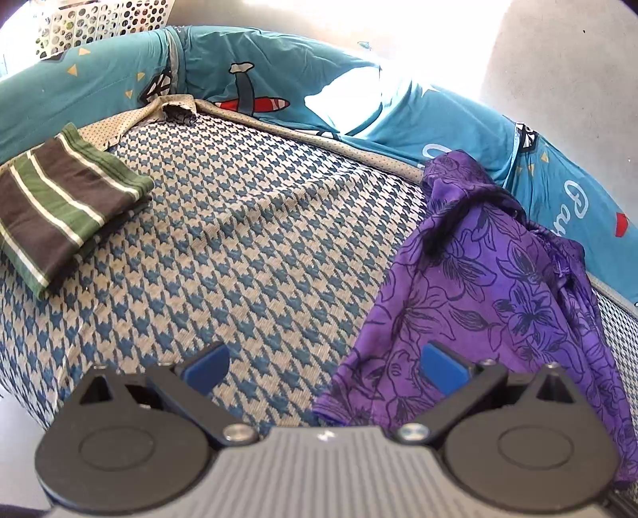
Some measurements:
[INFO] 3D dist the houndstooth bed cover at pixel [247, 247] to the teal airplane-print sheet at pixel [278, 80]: 36.8 cm
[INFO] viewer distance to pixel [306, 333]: 24.7 cm
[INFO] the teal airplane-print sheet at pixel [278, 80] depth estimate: 45.6 cm
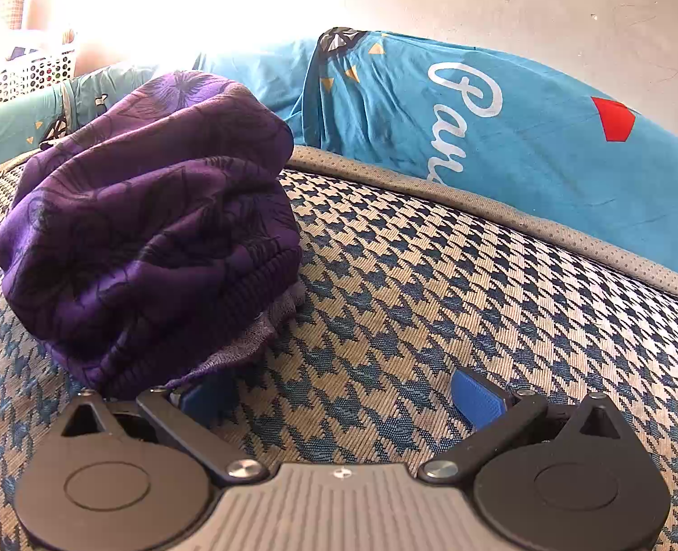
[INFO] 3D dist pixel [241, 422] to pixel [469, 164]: 31.7 cm
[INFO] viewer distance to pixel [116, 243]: 12.3 cm
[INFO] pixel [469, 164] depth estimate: 32.1 cm
